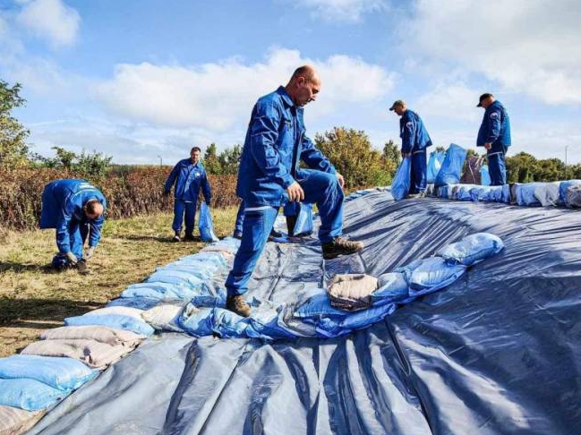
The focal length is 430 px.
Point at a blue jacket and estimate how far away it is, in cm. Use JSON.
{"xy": [275, 150], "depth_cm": 271.1}
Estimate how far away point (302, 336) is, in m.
2.392
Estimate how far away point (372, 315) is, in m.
2.390
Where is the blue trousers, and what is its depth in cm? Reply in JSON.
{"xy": [265, 223], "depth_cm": 270.4}
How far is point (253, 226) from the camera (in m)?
2.707
